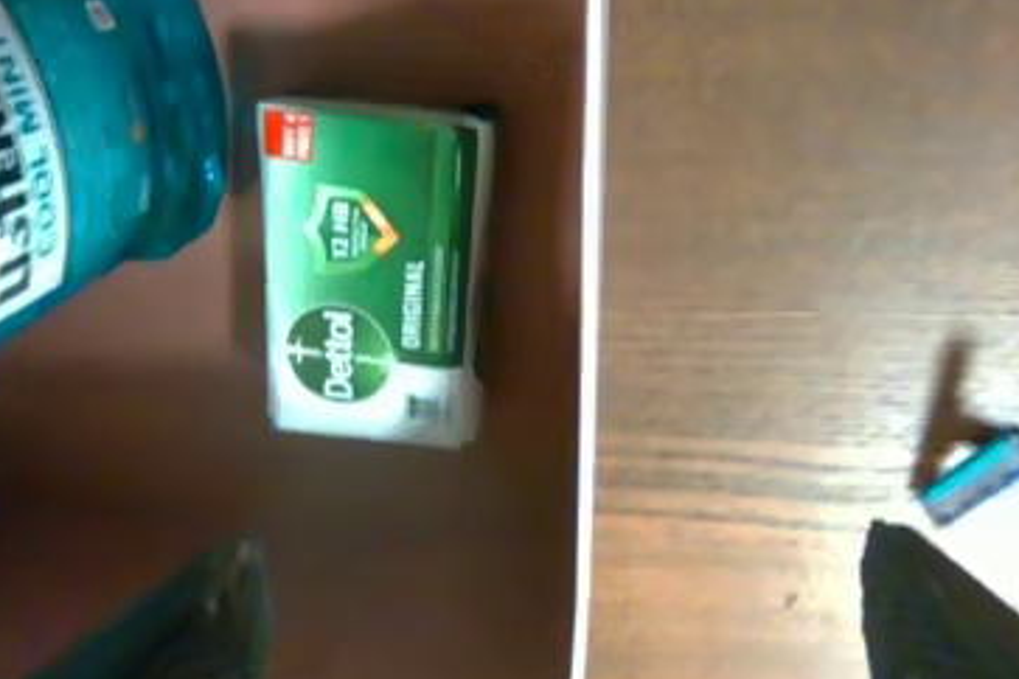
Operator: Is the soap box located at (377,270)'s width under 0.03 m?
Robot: No
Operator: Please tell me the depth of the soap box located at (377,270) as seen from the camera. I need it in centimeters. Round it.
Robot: 22 cm
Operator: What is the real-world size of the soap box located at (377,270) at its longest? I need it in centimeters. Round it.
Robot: 9 cm
